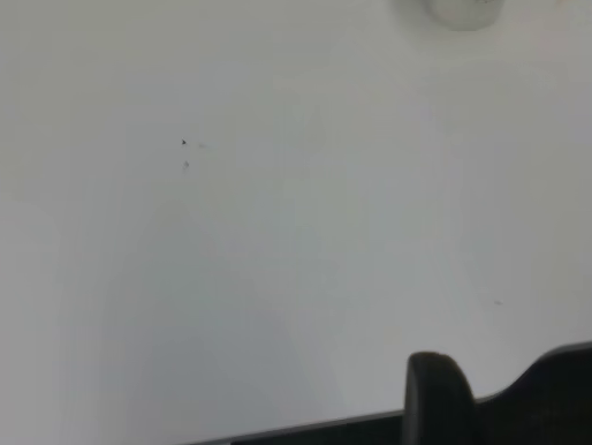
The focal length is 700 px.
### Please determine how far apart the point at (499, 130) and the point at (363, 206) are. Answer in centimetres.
The point at (363, 206) lies at a distance from the point at (499, 130) of about 12.6 cm.

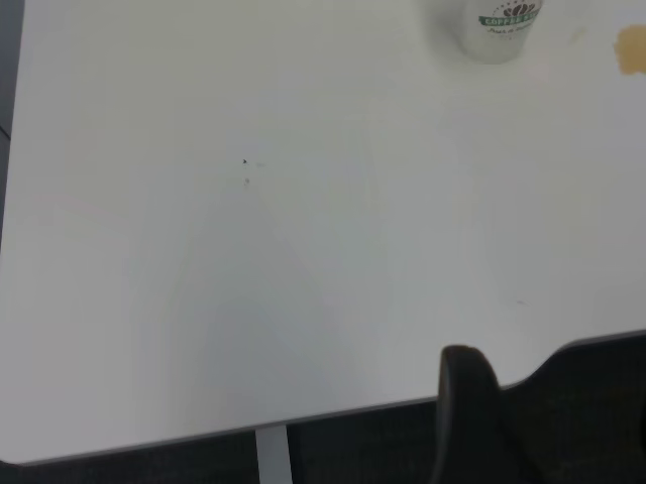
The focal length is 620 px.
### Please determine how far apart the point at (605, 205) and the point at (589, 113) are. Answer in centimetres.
The point at (589, 113) lies at a distance from the point at (605, 205) of about 9.5 cm.

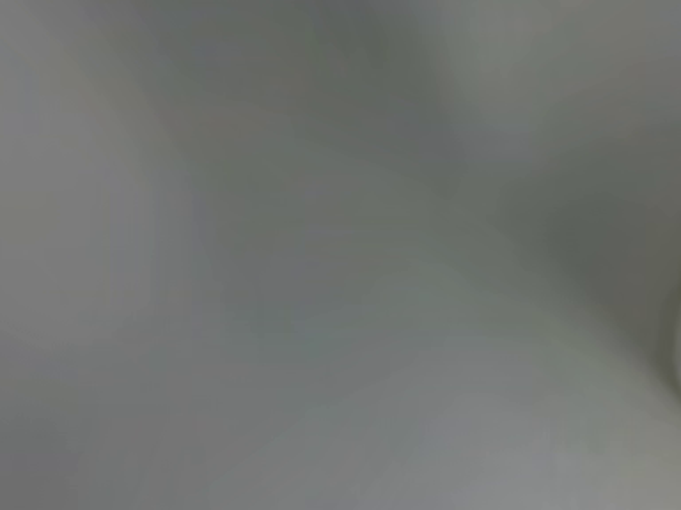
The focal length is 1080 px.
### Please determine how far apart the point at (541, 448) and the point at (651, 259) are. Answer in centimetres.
The point at (651, 259) lies at a distance from the point at (541, 448) of about 4.7 cm.

